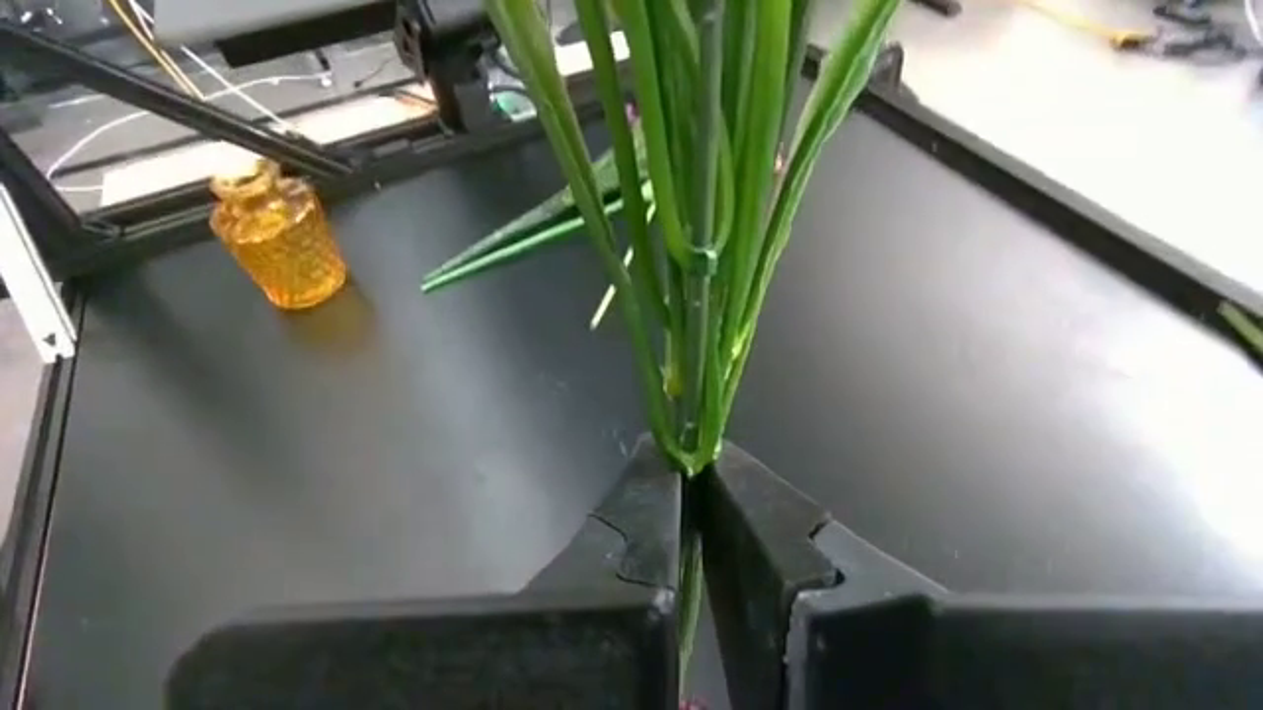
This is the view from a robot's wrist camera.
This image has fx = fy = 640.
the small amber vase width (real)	2.9 inches
